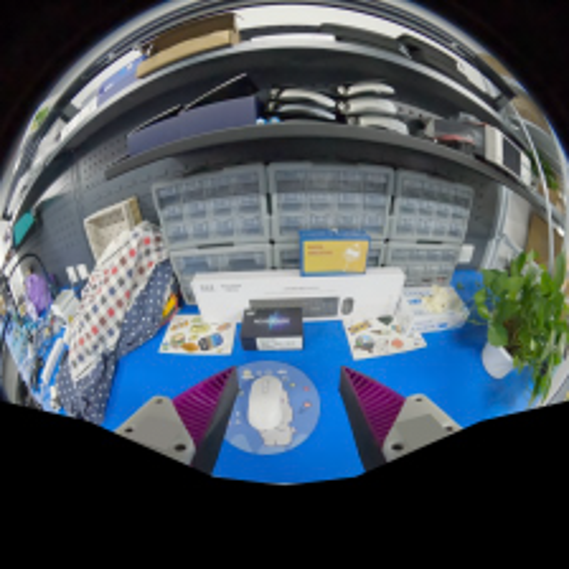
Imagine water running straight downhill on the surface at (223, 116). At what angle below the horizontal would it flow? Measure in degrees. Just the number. 88
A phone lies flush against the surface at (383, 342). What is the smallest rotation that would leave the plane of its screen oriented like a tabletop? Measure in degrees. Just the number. 1
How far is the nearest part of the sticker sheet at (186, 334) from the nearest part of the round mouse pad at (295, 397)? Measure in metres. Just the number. 0.060
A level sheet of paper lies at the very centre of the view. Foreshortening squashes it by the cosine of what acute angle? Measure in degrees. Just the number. 54
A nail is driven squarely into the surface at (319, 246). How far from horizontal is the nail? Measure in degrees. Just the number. 5
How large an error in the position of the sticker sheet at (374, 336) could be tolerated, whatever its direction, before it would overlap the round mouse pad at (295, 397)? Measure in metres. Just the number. 0.119
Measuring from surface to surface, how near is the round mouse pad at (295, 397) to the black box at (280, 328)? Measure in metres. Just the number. 0.033
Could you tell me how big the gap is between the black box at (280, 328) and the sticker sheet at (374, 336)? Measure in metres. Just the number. 0.109
